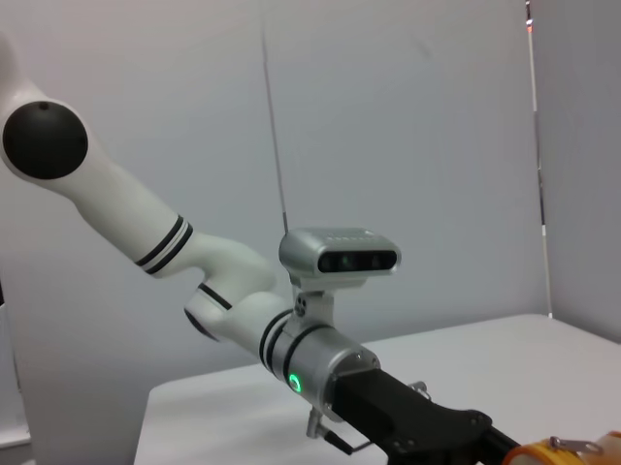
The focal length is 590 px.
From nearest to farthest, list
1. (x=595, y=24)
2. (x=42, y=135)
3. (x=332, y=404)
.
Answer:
(x=332, y=404) < (x=42, y=135) < (x=595, y=24)

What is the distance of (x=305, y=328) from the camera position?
1.566 feet

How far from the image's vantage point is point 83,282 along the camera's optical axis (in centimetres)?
83.0

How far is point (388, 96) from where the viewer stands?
885 millimetres

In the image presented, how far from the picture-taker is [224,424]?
2.149ft

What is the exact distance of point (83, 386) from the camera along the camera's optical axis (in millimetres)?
844

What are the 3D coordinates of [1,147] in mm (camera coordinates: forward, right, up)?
(489, -260, 71)

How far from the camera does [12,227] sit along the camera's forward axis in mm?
806

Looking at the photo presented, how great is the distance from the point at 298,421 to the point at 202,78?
49.3cm

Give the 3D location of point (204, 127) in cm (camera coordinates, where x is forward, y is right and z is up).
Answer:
(84.9, -16.3, 15.4)

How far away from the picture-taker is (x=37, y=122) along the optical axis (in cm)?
48.8

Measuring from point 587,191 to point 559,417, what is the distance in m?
0.357

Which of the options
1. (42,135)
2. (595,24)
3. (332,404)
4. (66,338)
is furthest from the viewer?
(66,338)

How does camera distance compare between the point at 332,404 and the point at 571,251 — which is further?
the point at 571,251

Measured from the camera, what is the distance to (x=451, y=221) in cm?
91.7

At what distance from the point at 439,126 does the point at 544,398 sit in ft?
1.446

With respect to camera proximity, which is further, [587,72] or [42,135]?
[587,72]

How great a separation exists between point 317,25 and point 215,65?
160mm

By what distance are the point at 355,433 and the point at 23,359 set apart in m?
0.507

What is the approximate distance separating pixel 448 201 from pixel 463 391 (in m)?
0.341

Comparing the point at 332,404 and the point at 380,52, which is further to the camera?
the point at 380,52

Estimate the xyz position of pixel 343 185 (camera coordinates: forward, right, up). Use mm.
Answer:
(889, 41, 74)

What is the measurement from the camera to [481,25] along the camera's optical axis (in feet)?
2.930
